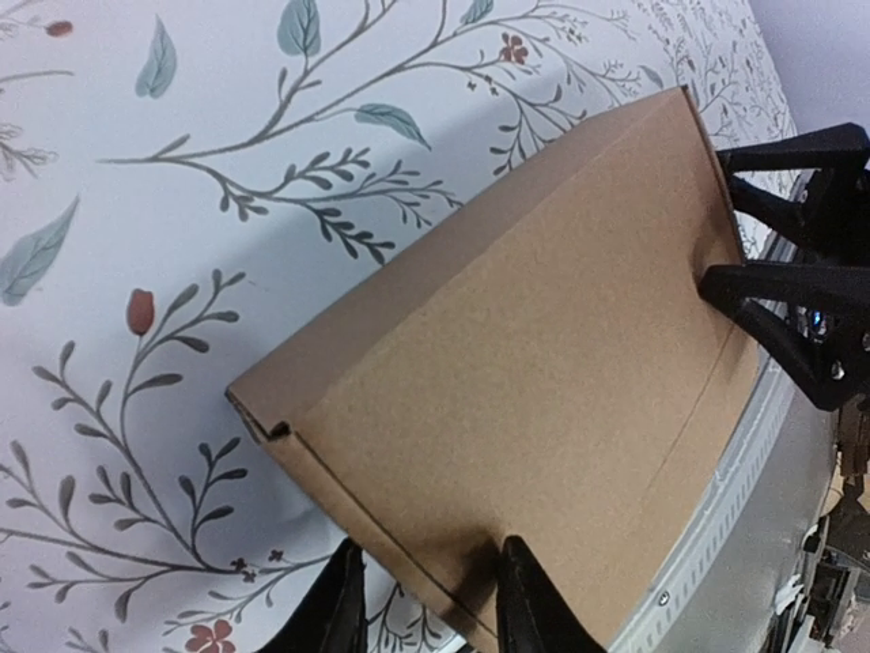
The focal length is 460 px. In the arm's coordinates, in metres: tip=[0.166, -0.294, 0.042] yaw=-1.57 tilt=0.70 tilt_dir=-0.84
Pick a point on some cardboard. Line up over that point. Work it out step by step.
Cardboard: pixel (533, 380)
Going straight down, the gripper lands at: (432, 559)
Offset right in the picture ≈ 0.022 m
Offset up in the picture ≈ 0.040 m
Picture right, in the arm's axes = (cos(yaw), sin(yaw)) = (cos(-1.57), sin(-1.57)) = (0.001, -1.000)
Picture up, in the arm's axes = (-sin(yaw), cos(yaw)) = (1.000, 0.001)
Move = offset right × picture right + offset up × picture up = 0.022 × (0.001, -1.000) + 0.040 × (1.000, 0.001) = (0.040, -0.022) m
Target = tip + move = (0.166, -0.294) + (0.040, -0.022) = (0.206, -0.316) m
Distance to move = √(0.040² + (-0.022)²) = 0.046 m
Lined up already (within 0.02 m)? 0.046 ≥ 0.02, so no
